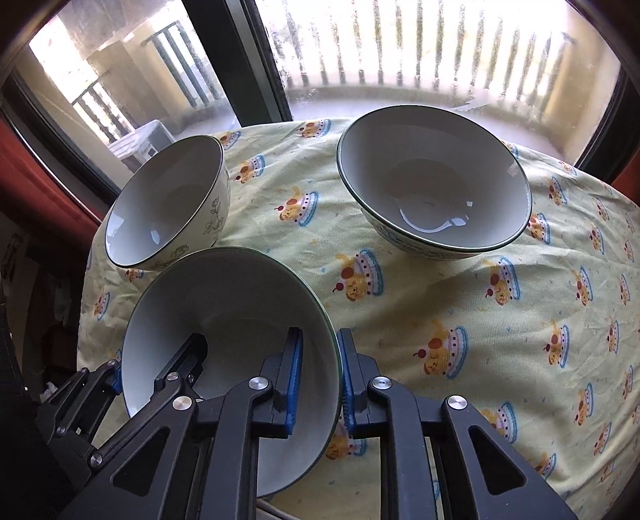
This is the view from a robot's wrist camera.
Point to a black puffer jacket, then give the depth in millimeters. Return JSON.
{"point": null, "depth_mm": null}
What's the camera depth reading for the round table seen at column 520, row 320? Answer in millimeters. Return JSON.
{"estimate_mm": 138}
